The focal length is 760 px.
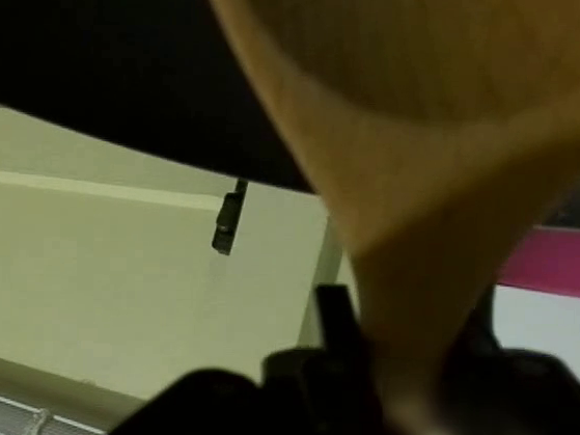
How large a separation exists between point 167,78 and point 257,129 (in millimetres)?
34

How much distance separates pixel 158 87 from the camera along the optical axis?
239mm

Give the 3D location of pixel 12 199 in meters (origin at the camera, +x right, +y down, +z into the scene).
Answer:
(-0.382, -0.024, 1.032)

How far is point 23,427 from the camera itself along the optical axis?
853 mm

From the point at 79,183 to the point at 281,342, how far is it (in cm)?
45.9

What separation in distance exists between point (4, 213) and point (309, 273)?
58.1 centimetres

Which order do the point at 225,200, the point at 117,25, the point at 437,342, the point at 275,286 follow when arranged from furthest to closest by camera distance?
the point at 225,200 → the point at 275,286 → the point at 117,25 → the point at 437,342

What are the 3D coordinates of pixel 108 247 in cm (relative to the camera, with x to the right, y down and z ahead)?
(-22.3, 3.7, 92.0)

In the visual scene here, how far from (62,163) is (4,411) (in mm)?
326

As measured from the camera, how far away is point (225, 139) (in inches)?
9.94

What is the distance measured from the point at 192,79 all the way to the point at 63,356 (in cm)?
74.3

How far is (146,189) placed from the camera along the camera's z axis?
906 millimetres

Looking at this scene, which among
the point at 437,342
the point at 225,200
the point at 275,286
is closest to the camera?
the point at 437,342

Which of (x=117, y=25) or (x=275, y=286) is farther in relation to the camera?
(x=275, y=286)

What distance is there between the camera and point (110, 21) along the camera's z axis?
222 mm

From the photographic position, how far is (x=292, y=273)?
634 millimetres

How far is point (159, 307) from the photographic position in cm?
85.7

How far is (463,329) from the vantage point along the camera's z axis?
143mm

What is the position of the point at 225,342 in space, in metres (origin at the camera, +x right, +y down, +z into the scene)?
(-0.056, 0.108, 0.651)

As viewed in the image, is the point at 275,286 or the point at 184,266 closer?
the point at 275,286

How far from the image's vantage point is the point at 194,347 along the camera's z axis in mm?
817

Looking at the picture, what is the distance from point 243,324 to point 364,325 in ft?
1.678
